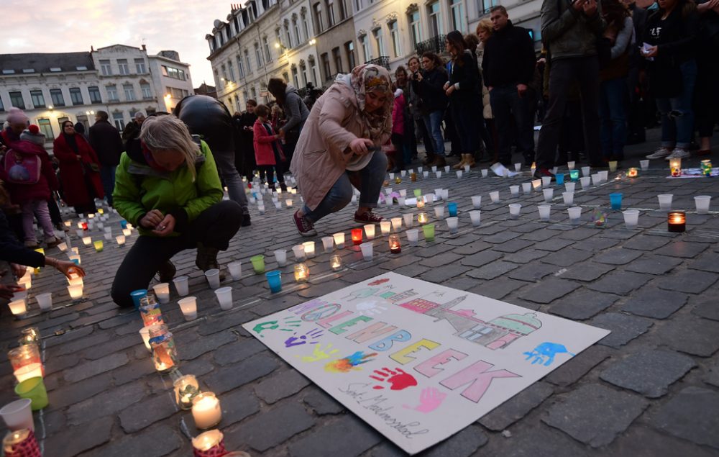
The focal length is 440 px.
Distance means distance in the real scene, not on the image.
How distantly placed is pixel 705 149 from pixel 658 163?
50 centimetres

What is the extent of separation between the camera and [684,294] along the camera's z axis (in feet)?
7.34

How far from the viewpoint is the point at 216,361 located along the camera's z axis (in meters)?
2.29

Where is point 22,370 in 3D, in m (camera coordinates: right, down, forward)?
(-1.65, 0.70, 2.18)

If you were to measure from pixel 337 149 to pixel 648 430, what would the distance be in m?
3.43

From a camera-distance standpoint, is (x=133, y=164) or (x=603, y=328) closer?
(x=603, y=328)

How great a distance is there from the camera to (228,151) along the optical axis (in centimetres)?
572

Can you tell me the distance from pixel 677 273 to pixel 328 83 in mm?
32902

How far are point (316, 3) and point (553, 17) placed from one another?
31299 millimetres

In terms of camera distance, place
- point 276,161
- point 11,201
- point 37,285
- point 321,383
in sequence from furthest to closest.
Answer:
point 276,161
point 11,201
point 37,285
point 321,383

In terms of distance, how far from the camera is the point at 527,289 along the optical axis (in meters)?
2.62

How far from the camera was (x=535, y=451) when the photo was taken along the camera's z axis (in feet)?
4.61

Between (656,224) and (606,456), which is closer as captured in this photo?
(606,456)

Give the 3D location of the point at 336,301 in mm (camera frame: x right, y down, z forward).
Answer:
(-149, 469, 2838)

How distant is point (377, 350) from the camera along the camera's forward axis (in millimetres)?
2135

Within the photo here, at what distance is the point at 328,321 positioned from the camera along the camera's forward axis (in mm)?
2557

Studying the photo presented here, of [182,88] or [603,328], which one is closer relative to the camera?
[603,328]

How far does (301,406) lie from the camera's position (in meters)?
1.81

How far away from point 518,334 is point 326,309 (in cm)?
115

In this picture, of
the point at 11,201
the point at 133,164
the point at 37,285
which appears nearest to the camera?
the point at 133,164

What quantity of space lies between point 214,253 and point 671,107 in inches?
223

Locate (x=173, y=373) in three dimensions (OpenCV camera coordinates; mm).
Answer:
(-929, 726, 2221)

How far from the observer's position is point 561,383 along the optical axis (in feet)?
5.59
